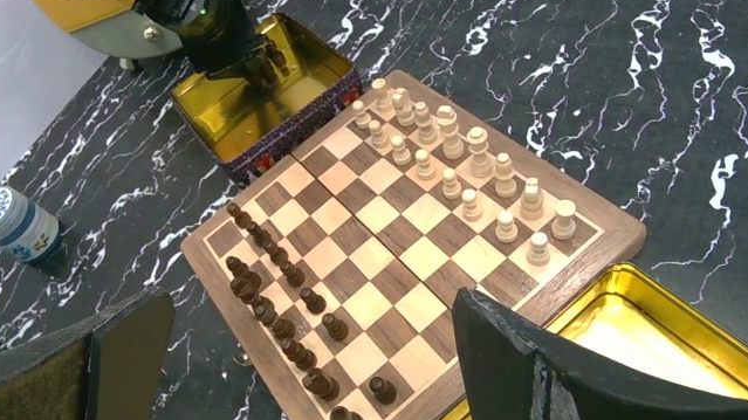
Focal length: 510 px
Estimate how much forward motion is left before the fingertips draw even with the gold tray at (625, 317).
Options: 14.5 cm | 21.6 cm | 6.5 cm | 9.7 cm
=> 9.7 cm
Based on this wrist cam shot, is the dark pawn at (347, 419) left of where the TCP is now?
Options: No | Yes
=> No
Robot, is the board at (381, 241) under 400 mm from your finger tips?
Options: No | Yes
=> Yes
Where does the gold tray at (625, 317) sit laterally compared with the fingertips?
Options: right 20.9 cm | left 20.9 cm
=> right 20.9 cm
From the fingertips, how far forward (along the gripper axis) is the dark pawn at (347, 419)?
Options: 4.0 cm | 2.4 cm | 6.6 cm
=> 4.0 cm
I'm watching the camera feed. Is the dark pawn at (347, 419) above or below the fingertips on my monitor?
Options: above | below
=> below
